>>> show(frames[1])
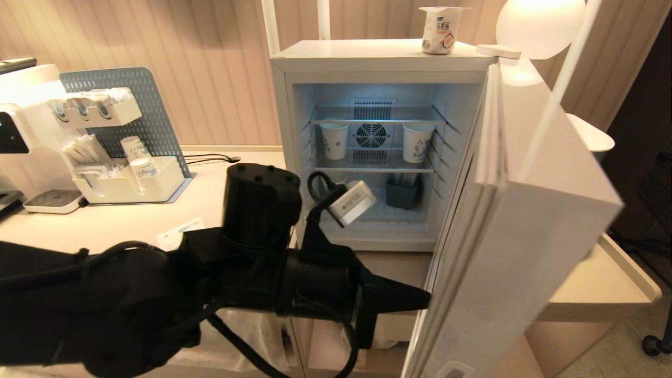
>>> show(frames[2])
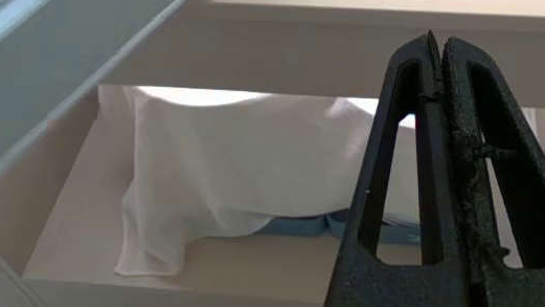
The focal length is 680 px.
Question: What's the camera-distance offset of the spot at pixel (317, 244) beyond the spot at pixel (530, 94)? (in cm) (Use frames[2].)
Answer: 42.8 centimeters farther.

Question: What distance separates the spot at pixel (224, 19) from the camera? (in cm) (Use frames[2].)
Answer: Maybe 47.8 centimeters.

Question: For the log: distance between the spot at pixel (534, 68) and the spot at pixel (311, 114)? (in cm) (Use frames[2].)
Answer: It comes to 32.8 centimeters.

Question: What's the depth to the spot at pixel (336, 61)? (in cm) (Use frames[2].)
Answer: It's 49.1 centimeters away.

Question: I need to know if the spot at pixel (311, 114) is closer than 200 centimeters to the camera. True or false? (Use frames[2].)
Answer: True

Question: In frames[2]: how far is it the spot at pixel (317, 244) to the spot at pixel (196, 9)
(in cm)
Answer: Straight line: 49.3 centimeters.

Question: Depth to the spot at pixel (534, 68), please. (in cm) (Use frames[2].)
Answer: Around 45.6 centimeters.

